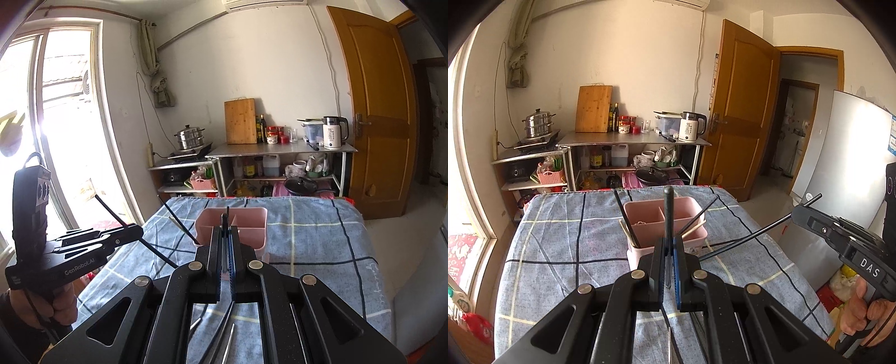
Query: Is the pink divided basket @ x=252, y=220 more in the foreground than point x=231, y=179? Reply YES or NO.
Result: YES.
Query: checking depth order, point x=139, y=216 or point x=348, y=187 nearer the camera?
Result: Point x=348, y=187.
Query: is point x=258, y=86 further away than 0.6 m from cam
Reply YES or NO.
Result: YES.
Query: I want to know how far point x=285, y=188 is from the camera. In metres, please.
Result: 1.48 m.
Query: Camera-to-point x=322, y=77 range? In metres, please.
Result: 1.16 m.
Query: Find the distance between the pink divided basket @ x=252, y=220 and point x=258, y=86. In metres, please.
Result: 1.50 m.
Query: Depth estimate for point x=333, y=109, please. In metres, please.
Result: 1.26 m.
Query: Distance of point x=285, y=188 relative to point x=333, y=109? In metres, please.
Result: 0.92 m.
